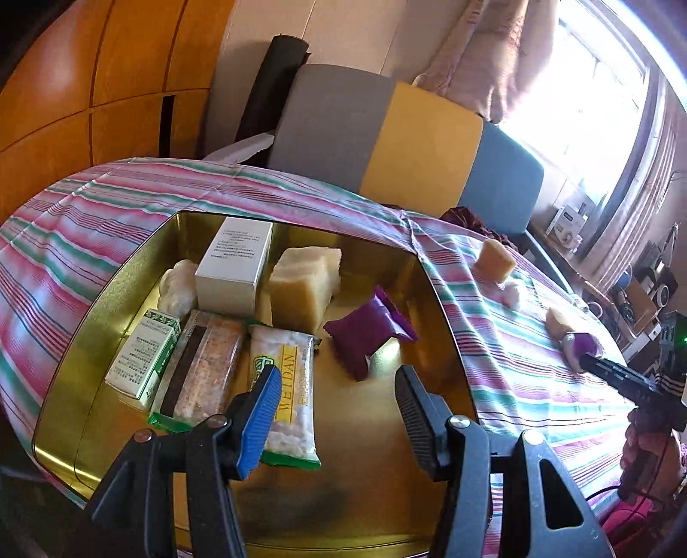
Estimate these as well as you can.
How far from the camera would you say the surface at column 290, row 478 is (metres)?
0.141 metres

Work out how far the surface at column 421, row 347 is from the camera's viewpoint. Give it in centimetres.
23.9 centimetres

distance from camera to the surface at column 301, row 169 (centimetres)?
90.1 centimetres

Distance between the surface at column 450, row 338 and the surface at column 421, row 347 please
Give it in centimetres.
4.5 centimetres

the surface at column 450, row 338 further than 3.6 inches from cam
yes

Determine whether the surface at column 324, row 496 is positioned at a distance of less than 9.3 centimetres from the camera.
no

